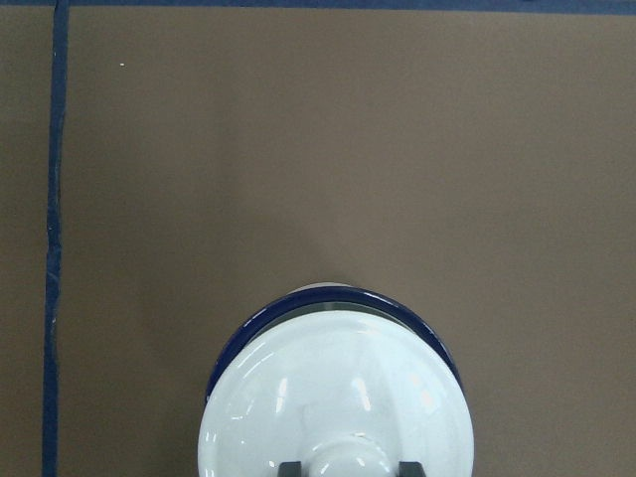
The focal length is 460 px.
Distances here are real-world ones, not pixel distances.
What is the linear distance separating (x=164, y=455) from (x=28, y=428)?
0.293ft

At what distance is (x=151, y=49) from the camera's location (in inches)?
11.72

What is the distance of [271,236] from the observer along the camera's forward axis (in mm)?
297

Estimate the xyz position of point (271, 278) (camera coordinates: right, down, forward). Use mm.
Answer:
(-30, 25, 297)

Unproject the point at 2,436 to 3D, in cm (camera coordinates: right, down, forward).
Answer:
(-20.3, 12.6, 29.5)

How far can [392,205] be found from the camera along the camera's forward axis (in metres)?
0.297

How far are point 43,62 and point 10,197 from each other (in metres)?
0.090

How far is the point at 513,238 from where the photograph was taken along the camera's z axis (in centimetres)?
29.7

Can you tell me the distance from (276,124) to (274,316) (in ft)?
0.501

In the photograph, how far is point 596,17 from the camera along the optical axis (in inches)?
11.73

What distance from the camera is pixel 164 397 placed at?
29.6 cm

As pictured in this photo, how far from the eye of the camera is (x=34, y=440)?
0.967 feet

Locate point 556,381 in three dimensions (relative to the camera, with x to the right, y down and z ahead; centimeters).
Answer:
(15.4, 9.1, 29.6)

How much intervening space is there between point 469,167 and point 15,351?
0.315 metres

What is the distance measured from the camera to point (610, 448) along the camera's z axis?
11.62 inches

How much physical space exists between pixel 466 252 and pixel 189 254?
0.179 meters

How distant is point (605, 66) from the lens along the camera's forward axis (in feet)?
0.977

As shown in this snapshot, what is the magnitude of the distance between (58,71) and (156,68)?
0.064m
